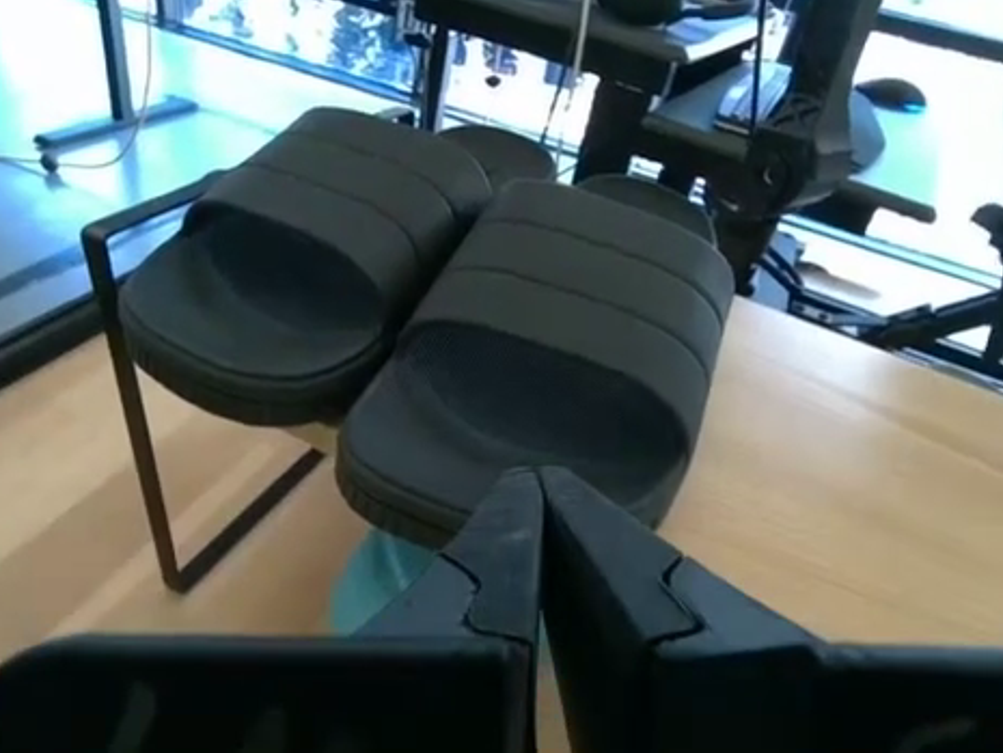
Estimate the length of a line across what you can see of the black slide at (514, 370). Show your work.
Actual size ≈ 9.0 cm
Edges: (402, 334), (697, 430)
Apparent size = √((697 - 402)² + (430 - 334)²) = 310 px
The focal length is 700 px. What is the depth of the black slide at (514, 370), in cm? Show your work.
Distance from the camera = focal length × actual size / apparent size = 700 × 9.0 / 310 = 20.3 cm
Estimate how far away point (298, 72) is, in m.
3.262
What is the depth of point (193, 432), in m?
0.397
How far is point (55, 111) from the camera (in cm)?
311.0
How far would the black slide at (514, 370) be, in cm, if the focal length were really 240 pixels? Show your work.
Distance from the camera = focal length × actual size / apparent size = 240 × 9.0 / 310 = 7.0 cm
